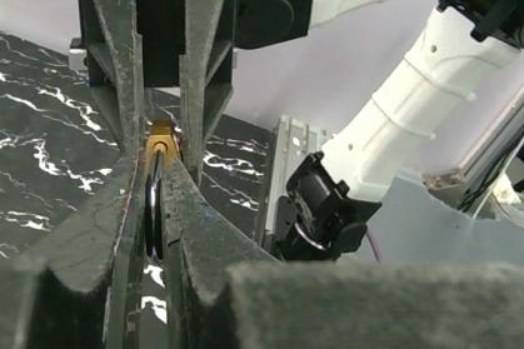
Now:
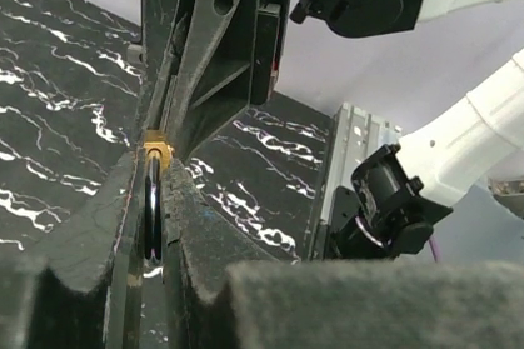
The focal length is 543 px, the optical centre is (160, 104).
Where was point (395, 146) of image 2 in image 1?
[319, 154]
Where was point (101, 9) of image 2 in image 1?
[39, 46]
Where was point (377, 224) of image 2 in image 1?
[315, 230]
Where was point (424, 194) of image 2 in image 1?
[351, 195]
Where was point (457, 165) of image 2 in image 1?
[375, 164]
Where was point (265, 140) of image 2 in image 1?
[207, 159]
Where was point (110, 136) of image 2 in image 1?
[53, 170]
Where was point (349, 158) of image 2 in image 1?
[289, 168]
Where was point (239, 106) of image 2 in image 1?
moved
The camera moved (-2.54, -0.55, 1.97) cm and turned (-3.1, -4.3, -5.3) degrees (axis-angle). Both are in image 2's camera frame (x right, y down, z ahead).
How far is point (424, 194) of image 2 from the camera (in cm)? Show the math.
In image 1: (351, 195)
Lens distortion: small
With the camera's turn undone = (351, 195) rotated by (3.1, 4.3, 5.3) degrees = (388, 187)
Disparity in x = 388 - 424 = -36 px
Pixels from centre = 388 - 160 = 228 px
Depth = (focal length * move right - pixels from centre * move ahead) / disparity = (543 * (-2.54) - 228 * 1.97) / (-36) = (-1379.22 - 449.16) / (-36) = -1828.38 / (-36) = 50.8 cm
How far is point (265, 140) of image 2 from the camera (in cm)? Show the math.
In image 1: (207, 159)
Lens distortion: small
With the camera's turn undone = (207, 159) rotated by (3.1, 4.3, 5.3) degrees = (244, 136)
Disparity in x = 244 - 265 = -21 px
Pixels from centre = 244 - 160 = 84 px
Depth = (focal length * move right - pixels from centre * move ahead) / disparity = (543 * (-2.54) - 84 * 1.97) / (-21) = (-1379.22 - 165.48) / (-21) = -1544.7 / (-21) = 73.6 cm
